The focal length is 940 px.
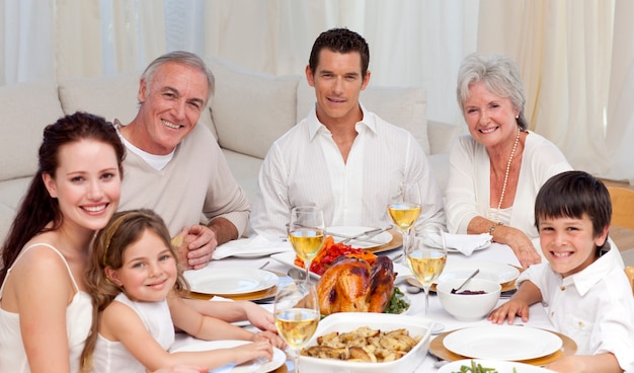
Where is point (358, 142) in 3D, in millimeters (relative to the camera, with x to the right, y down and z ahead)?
(135, -145, 3074)

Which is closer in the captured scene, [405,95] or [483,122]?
[483,122]

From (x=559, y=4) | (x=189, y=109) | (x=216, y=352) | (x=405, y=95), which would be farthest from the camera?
(x=559, y=4)

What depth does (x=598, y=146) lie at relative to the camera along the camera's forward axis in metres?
6.05

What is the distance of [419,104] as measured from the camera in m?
4.36

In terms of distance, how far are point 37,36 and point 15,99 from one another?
76.1 inches

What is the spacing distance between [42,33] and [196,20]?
47.6 inches

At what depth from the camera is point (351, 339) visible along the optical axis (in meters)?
1.64

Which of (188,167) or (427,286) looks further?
(188,167)

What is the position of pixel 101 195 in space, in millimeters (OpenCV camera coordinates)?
(-406, 16, 1767)

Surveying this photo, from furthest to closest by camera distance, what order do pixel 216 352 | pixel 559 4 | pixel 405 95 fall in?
pixel 559 4 → pixel 405 95 → pixel 216 352

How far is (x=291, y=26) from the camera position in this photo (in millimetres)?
6980

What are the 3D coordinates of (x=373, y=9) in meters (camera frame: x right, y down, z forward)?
(0.39, -1.23, 6.53)

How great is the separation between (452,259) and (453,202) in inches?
24.8

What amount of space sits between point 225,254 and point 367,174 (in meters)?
0.80

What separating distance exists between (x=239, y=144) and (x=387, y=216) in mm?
2253

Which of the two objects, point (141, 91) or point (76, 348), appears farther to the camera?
point (141, 91)

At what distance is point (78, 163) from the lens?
1769mm

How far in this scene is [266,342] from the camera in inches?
66.6

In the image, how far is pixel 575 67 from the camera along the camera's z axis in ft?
19.7

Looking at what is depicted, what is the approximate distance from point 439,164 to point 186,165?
160 cm

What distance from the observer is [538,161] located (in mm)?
2859

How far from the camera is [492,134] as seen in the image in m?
2.87
